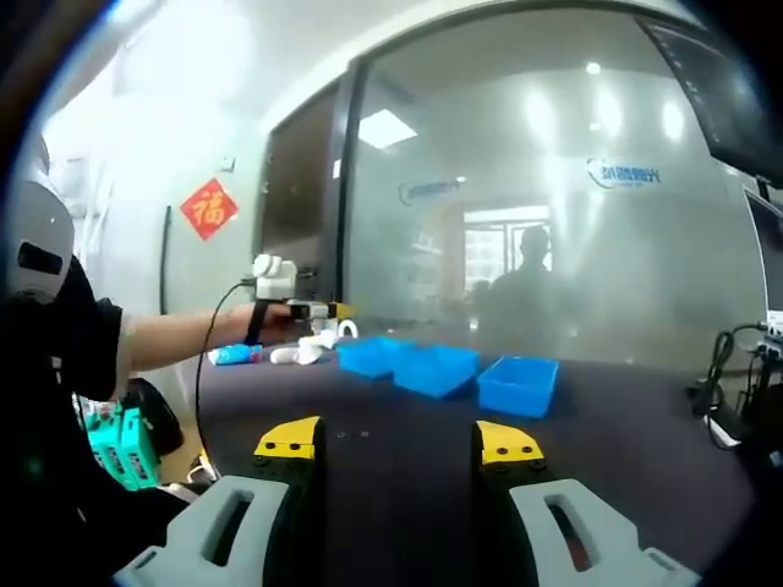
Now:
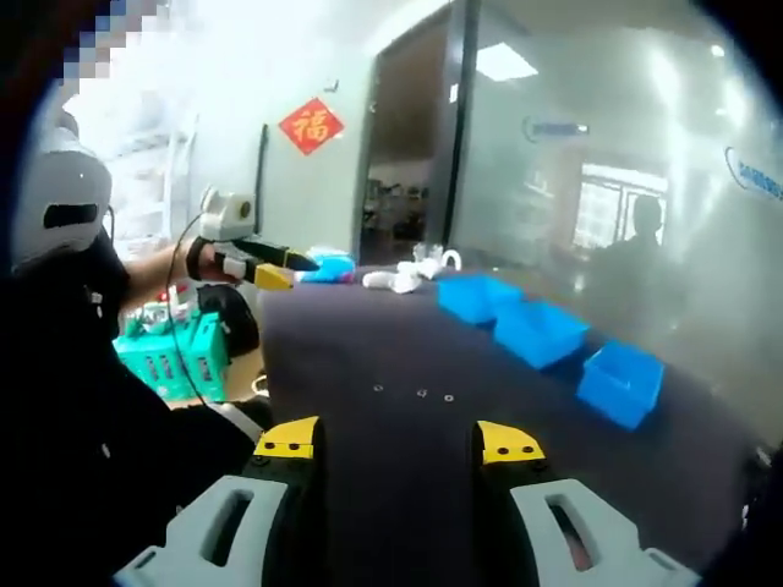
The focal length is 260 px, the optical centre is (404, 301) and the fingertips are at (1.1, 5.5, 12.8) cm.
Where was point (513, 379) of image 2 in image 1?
[420, 409]
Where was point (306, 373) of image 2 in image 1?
[239, 440]
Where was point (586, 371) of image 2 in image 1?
[481, 385]
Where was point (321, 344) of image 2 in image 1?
[247, 412]
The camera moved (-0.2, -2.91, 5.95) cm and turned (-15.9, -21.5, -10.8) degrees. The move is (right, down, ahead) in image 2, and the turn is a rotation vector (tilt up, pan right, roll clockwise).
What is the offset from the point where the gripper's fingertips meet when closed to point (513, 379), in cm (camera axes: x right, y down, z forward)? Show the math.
Match in image 1: (420, 409)
Lens distortion: small
Without the rotation = (420, 409) rotated by (15.9, 21.5, 10.8) degrees = (505, 347)
Shift in y = 347 - 379 = -32 px
Pixels from centre = 347 - 301 = 46 px
Depth = (focal length × move down - pixels from centre × move ahead) / shift = (260 × (-2.91) - 46 × 5.95) / (-32) = (-756.6 - 273.7) / (-32) = -1030.3 / (-32) = 32.2 cm
Right of the camera ≈ 14.8 cm
Down from the camera ≈ 10.6 cm
From the fingertips = (right, down, depth) - fingertips = (14.8, 10.6, 32.2) - (1.1, 5.5, 12.8) = (13.7, 5.1, 19.4) cm
Between the fingers? no
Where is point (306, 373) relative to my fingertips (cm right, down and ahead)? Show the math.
Match in image 1: (239, 440)
Lens distortion: too large to triangulate
Estimated depth ≈ 28.7 cm
Right of the camera ≈ -11.8 cm
Down from the camera ≈ 8.6 cm
From the fingertips = (right, down, depth) - fingertips = (-11.8, 8.6, 28.7) - (1.1, 5.5, 12.8) = (-12.9, 3.1, 15.9) cm
Between the fingers? no
